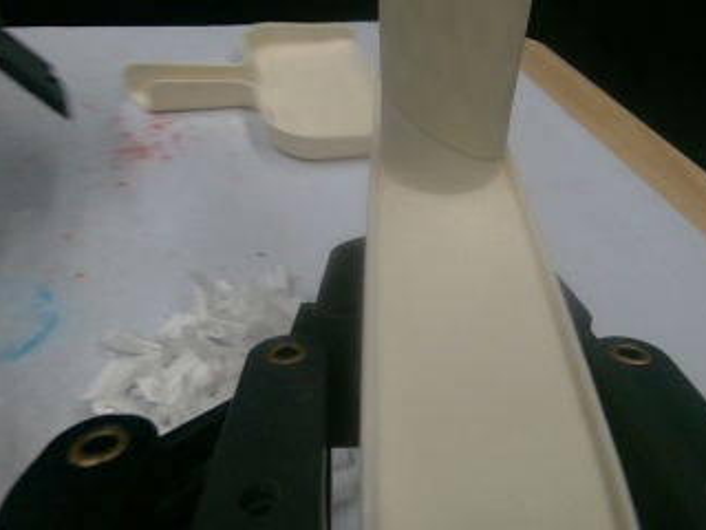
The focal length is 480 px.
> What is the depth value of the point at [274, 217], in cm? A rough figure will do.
about 27 centimetres
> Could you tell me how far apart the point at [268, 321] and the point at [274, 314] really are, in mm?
about 5 millimetres
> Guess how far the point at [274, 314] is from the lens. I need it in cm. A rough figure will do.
about 22 centimetres
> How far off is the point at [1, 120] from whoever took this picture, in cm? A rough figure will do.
about 32 centimetres
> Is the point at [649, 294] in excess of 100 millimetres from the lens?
yes
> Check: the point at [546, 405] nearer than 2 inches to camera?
no
